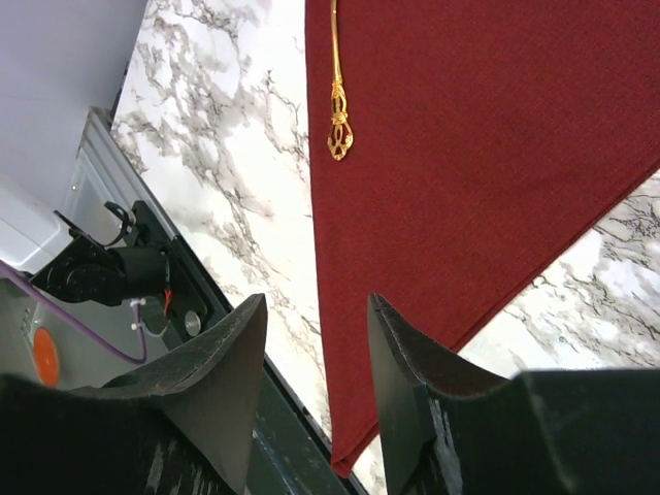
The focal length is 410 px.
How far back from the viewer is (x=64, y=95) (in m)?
0.571

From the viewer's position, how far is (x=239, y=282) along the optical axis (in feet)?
1.404

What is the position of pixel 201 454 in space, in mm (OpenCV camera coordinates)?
(-25, 39, 76)

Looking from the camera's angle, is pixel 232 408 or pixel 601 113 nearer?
pixel 232 408

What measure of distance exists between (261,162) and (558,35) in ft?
0.856

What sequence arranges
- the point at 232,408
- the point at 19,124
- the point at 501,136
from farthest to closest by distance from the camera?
the point at 19,124 > the point at 501,136 > the point at 232,408

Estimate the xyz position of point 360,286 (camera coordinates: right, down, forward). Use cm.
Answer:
(2.2, 3.0, 33.1)

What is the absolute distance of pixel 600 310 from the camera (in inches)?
9.18

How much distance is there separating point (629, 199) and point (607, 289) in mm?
52

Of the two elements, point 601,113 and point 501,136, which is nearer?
point 601,113

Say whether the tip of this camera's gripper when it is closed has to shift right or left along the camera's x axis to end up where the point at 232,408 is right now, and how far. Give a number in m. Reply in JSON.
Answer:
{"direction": "left", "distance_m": 0.019}

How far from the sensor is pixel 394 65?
29.8cm

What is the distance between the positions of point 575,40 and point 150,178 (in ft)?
1.566

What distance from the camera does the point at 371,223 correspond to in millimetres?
320

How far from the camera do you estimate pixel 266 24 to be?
37.7 centimetres

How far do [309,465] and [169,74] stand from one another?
0.459 m

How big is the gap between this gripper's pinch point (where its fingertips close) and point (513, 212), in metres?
0.167

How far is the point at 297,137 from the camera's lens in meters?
0.364

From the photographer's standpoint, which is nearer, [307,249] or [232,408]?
[232,408]

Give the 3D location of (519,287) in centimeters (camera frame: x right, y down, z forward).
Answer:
(11.9, 2.4, 25.8)

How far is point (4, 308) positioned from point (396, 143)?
2.749 m

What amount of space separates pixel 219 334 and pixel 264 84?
1.102ft

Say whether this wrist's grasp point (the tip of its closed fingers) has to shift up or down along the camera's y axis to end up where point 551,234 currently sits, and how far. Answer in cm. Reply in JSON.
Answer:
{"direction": "up", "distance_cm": 2.9}

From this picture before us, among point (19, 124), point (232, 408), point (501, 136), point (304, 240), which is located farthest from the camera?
point (19, 124)

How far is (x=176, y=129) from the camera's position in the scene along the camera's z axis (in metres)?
0.478

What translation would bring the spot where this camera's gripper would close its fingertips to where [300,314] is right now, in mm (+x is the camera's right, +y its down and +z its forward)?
(-24, 40, 229)

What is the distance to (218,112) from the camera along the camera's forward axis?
42.9 cm
